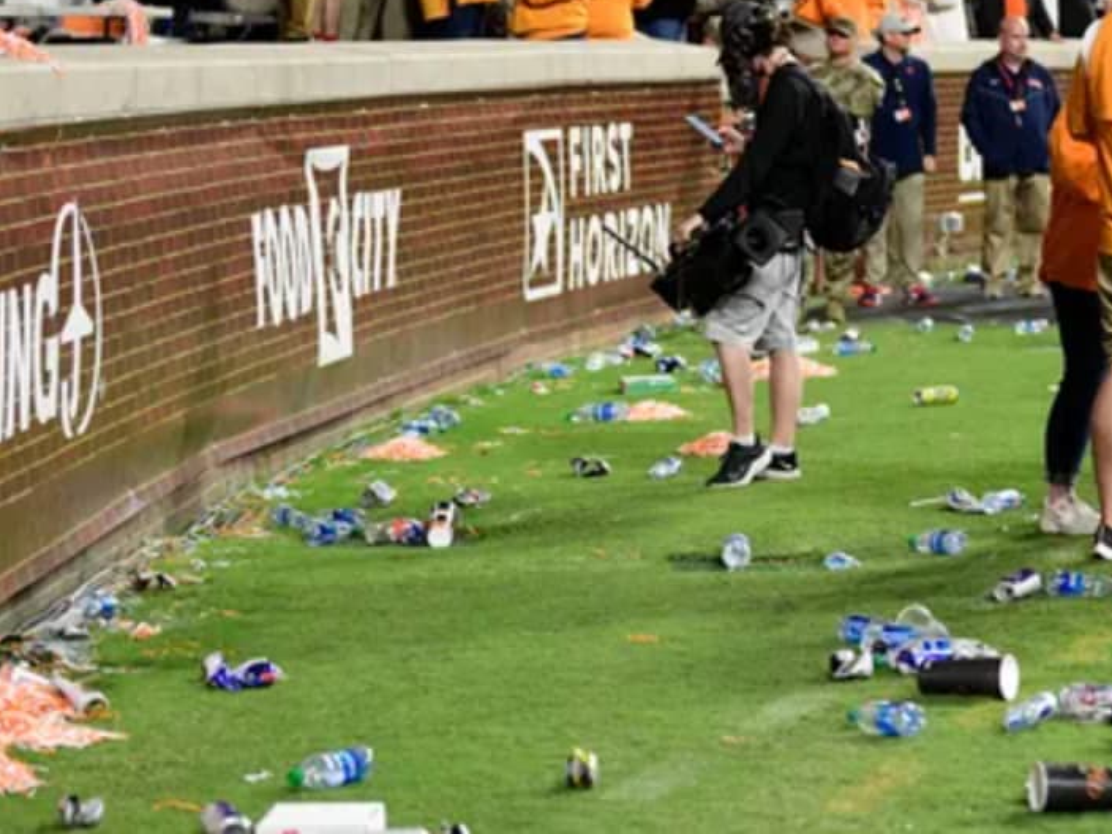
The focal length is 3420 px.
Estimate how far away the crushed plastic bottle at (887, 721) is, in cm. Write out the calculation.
Opposite edges: (849, 719), (926, 719)
Actual size ≈ 19.8 cm
Size in pixels = 926 − 849 = 77 px
Depth = focal length × actual size / size in pixels = 3420 × 19.8 / 77 = 879.4 cm
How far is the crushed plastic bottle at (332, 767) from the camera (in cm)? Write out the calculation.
Opposite edges: (289, 777), (374, 761)
Actual size ≈ 21.1 cm
Size in pixels = √((374 − 289)² + (777 − 761)²) = 86 px
Depth = focal length × actual size / size in pixels = 3420 × 21.1 / 86 = 839.1 cm
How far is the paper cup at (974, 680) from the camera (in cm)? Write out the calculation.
Opposite edges: (915, 678), (1020, 678)
Actual size ≈ 28.4 cm
Size in pixels = 1020 − 915 = 105 px
Depth = focal length × actual size / size in pixels = 3420 × 28.4 / 105 = 925.0 cm
